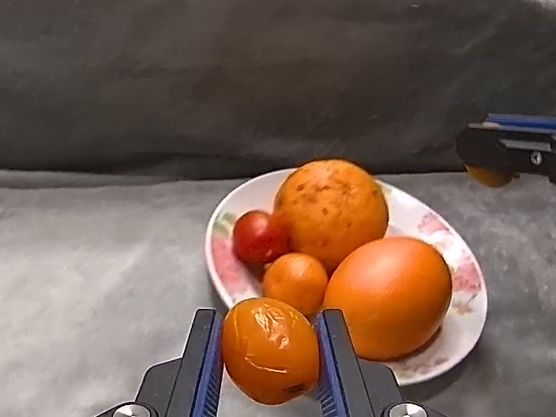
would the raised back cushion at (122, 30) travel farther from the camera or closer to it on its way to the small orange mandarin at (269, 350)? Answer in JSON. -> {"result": "closer"}
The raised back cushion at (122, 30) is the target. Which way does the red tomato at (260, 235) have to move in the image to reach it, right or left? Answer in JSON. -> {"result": "left"}
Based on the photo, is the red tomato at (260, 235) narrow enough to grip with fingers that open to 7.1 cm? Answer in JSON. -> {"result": true}
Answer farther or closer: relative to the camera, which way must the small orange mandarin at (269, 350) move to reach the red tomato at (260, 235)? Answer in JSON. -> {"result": "farther"}
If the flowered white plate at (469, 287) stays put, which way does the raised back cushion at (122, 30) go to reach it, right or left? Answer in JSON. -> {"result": "right"}
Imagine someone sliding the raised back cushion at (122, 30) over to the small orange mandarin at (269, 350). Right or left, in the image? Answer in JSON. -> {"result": "right"}
